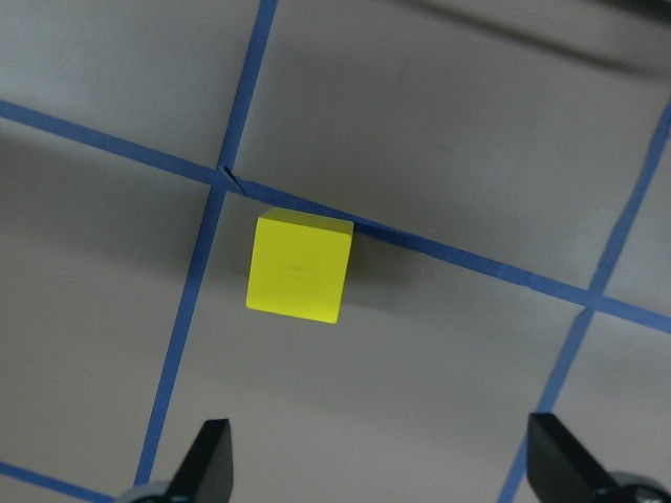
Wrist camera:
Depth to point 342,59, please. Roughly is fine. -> 274 mm.
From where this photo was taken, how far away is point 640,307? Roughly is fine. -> 291 mm.
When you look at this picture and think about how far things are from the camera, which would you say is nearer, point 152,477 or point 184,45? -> Point 184,45.
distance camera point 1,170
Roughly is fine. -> 291 mm.
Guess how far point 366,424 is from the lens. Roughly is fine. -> 311 mm.
